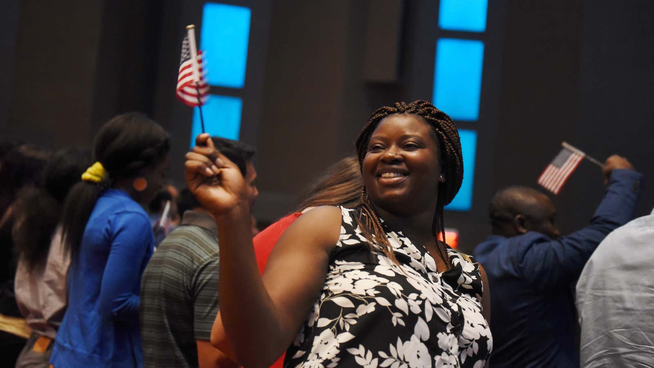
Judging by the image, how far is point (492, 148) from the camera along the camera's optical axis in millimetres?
7672

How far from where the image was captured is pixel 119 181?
3014 mm

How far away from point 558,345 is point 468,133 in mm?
4849

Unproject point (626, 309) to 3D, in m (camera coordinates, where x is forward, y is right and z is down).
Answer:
(2.40, 1.02, 0.43)

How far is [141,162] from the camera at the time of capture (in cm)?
299

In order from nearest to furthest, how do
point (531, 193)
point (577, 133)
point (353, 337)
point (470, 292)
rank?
point (353, 337)
point (470, 292)
point (531, 193)
point (577, 133)

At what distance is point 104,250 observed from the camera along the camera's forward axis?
2809 millimetres

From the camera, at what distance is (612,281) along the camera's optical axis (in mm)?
2463

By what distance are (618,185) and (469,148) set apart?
4.33 m

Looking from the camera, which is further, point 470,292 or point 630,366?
point 630,366

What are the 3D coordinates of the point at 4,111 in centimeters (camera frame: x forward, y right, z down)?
(683, -312, -70)

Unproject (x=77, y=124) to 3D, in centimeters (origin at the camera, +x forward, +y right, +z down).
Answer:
(687, -243, -58)

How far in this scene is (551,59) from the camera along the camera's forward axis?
7.28 m

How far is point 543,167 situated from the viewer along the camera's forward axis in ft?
23.8

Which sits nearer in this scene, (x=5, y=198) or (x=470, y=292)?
(x=470, y=292)

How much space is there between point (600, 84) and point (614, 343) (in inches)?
193

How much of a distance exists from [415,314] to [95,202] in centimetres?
184

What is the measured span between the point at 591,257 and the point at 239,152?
1.43m

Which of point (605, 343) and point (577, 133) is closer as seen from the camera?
point (605, 343)

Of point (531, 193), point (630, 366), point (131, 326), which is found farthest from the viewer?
point (531, 193)

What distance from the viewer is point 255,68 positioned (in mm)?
8305

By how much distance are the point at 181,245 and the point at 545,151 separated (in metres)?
5.41

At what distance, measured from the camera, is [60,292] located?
315cm
